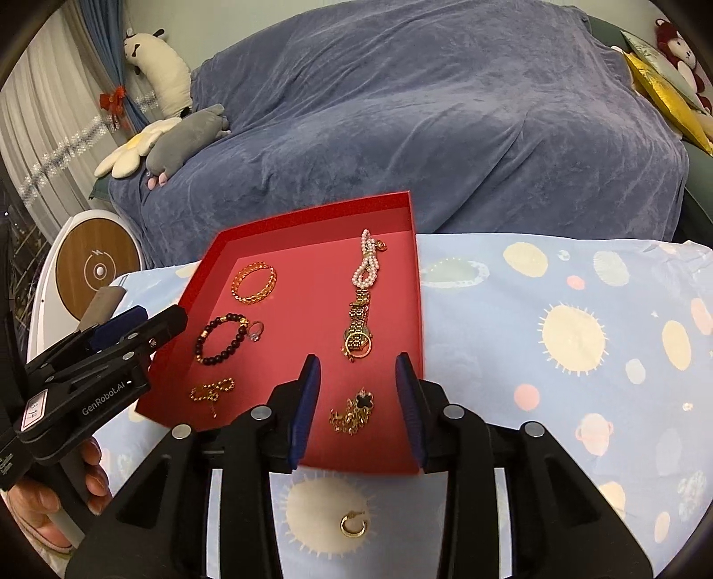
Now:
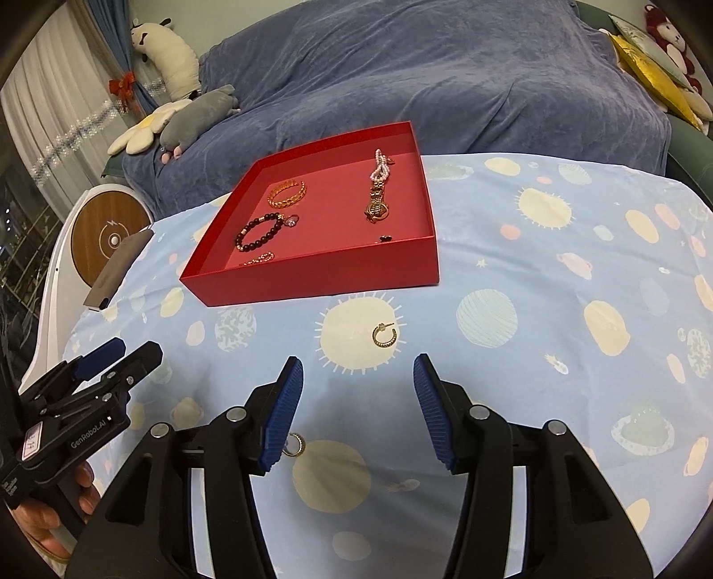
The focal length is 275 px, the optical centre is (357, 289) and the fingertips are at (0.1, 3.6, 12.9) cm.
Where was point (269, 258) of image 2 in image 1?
[229, 388]
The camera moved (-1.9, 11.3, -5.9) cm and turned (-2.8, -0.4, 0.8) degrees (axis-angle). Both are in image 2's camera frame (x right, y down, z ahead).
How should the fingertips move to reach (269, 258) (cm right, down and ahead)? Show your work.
Same point in image 1: (229, 388)
Lens distortion: too large to triangulate
Estimated depth ≈ 28.5 cm
Right of the camera ≈ -9.5 cm
Down from the camera ≈ -3.3 cm
Offset = (right, down, depth) − fingertips = (-9.5, -3.3, 28.5) − (0.1, 3.6, 12.9) = (-9.6, -6.9, 15.6) cm
Between the fingers? no
